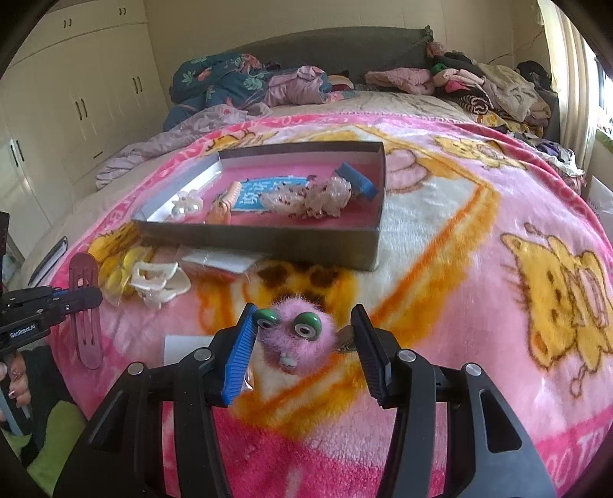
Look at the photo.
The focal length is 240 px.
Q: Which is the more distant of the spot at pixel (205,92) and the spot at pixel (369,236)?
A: It would be the spot at pixel (205,92).
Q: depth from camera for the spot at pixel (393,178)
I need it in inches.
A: The spot at pixel (393,178) sits about 11.7 inches away.
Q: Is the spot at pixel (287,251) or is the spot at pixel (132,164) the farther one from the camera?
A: I'd go with the spot at pixel (132,164).
